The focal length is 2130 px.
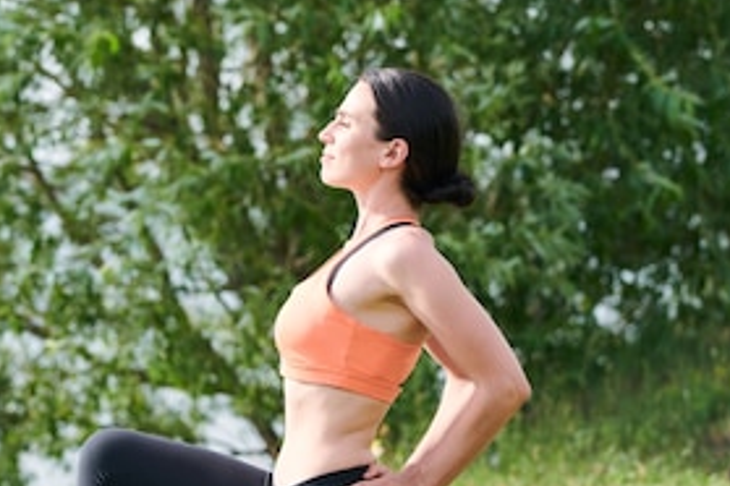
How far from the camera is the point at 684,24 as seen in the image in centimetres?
1346

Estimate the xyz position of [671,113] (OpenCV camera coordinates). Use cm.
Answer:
(168, -71, 1179)

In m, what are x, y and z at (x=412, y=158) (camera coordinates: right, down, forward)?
(0.12, -0.21, 5.39)

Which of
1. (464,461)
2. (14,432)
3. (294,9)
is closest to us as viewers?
(464,461)

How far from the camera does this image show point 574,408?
41.8ft

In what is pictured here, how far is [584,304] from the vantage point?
13955 millimetres

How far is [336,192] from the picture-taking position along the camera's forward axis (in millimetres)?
12850

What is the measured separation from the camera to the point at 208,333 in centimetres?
1344

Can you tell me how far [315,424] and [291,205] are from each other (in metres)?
7.54

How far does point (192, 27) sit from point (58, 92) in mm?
1054

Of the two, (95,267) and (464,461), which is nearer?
(464,461)

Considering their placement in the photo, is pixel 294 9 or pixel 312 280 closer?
pixel 312 280

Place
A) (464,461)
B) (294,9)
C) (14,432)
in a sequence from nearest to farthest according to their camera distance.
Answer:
(464,461) < (294,9) < (14,432)

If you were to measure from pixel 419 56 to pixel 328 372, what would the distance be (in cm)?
735

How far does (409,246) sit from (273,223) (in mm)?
7839

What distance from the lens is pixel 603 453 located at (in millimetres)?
11460

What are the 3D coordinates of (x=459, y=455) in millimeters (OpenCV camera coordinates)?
(230, 522, 5242)

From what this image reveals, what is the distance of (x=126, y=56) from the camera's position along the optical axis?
41.7ft

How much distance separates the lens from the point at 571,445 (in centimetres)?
1173

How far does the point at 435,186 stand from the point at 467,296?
368 mm

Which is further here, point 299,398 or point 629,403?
point 629,403

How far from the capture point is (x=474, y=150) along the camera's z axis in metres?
12.2

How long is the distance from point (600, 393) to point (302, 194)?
7.11 ft
